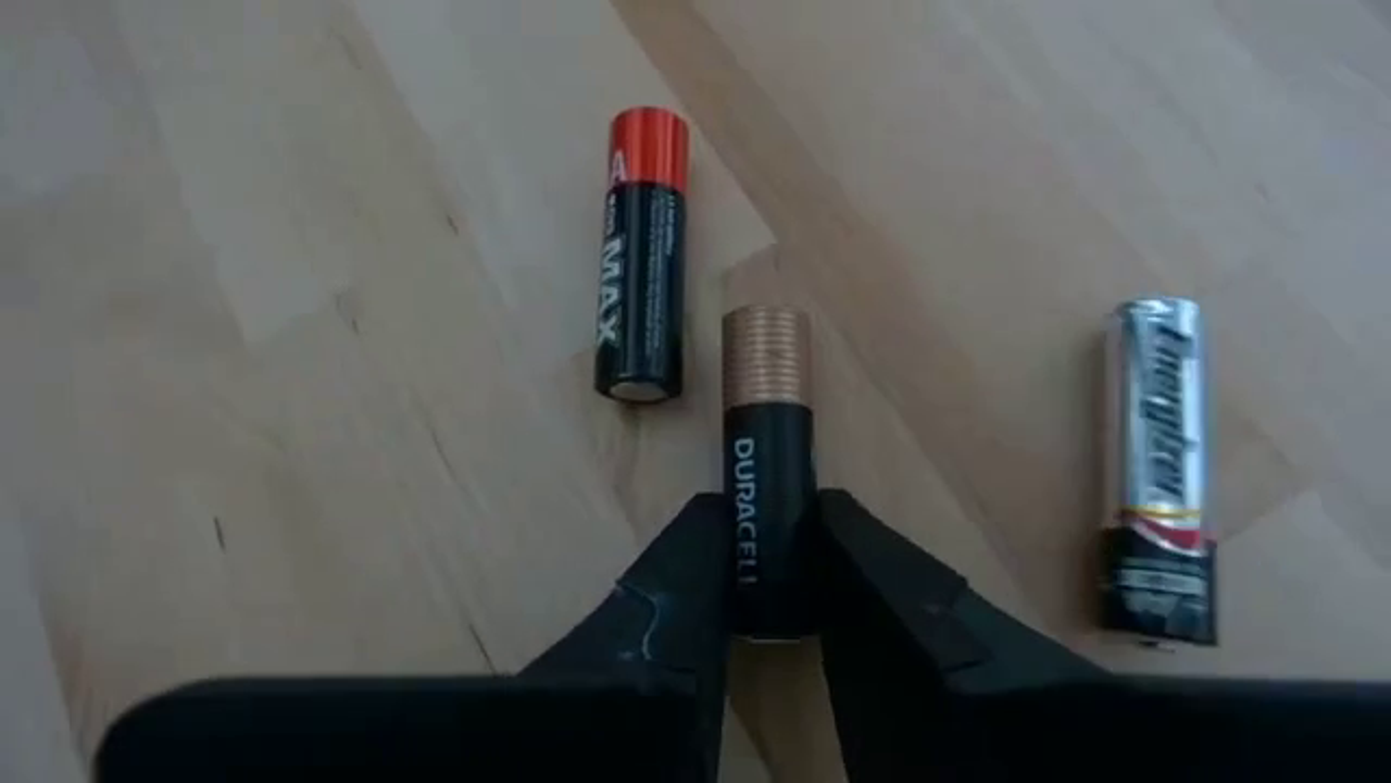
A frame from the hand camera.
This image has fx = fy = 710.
| the silver battery at (1159, 470) estimated length | 4.7 centimetres |
| the red-and-black battery at (642, 257) depth | 10.7 centimetres |
| the copper-and-black battery at (766, 470) width estimate | 1.3 centimetres |
| line length the copper-and-black battery at (766, 470) to the red-and-black battery at (642, 257) | 3.7 centimetres |
| the copper-and-black battery at (766, 470) depth value | 9.8 centimetres |
